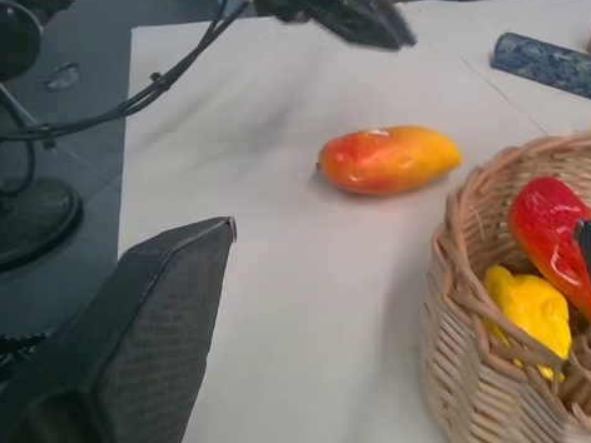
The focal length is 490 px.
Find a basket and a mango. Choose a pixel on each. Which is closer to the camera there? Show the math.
Basket: pixel (530, 433), depth ~ 19.4 cm
Mango: pixel (382, 162), depth ~ 36.3 cm
Depths: 19.4 < 36.3
Closer to the camera: basket
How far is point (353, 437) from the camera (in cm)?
24.2
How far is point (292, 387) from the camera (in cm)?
26.2
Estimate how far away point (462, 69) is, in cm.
58.3
